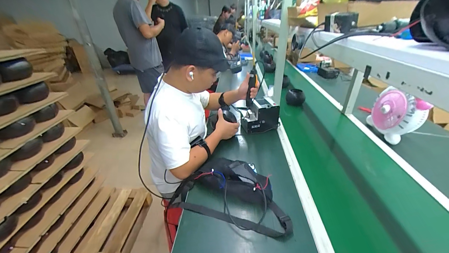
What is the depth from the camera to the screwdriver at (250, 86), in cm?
98.3
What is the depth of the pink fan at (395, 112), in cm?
89.8
